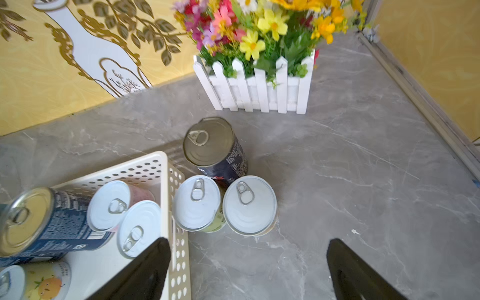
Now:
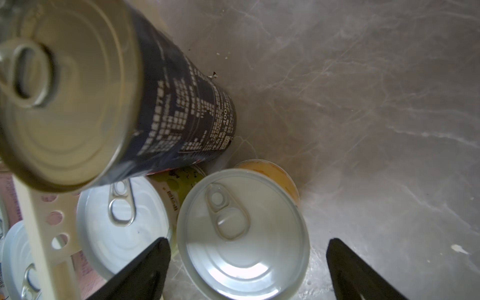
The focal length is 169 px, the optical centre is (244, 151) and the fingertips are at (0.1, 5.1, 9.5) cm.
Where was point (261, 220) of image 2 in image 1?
[258, 196]
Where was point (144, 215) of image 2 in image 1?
[207, 197]
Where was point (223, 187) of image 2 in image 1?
[244, 183]
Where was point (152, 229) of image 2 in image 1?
[210, 204]
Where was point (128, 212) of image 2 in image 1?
[200, 195]
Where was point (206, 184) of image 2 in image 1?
[238, 182]
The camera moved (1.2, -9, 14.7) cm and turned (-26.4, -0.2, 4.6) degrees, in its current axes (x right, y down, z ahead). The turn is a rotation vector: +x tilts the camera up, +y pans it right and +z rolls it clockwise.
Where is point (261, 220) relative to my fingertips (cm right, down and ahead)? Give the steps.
In image 1: (258, 196)
Lens distortion: small
With the camera's turn undone = (258, 196) rotated by (26.4, 0.2, -4.6) degrees = (259, 115)
Parallax in y = 115 - 220 = -105 px
Pixels from centre = 115 - 151 = -36 px
Depth = (focal length * move down - pixels from centre * move ahead) / parallax = (169 * (-9) - (-36) * 14.7) / (-105) = (-1521 - (-529.2)) / (-105) = -991.8 / (-105) = 9.4 cm
Right of the camera ~ 0.9 cm
Down from the camera ~ 3.6 cm
Offset = (right, down, depth) - fingertips = (0.9, 3.6, 9.4) - (0.1, 5.1, 9.5) = (0.8, -1.5, -0.1) cm
Would the fingertips close on that exact spot? maybe
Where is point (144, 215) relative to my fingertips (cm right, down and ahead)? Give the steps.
In image 1: (207, 197)
Lens distortion: small
With the camera's turn undone = (207, 197) rotated by (26.4, 0.2, -4.6) degrees = (209, 120)
Parallax in y = 120 - 215 = -95 px
Pixels from centre = 120 - 151 = -31 px
Depth = (focal length * move down - pixels from centre * move ahead) / parallax = (169 * (-9) - (-31) * 14.7) / (-95) = (-1521 - (-455.7)) / (-95) = -1065.3 / (-95) = 11.2 cm
Right of the camera ~ -6.7 cm
Down from the camera ~ 4.0 cm
Offset = (right, down, depth) - fingertips = (-6.7, 4.0, 11.2) - (0.1, 5.1, 9.5) = (-6.8, -1.1, 1.7) cm
Would the fingertips close on that exact spot? no
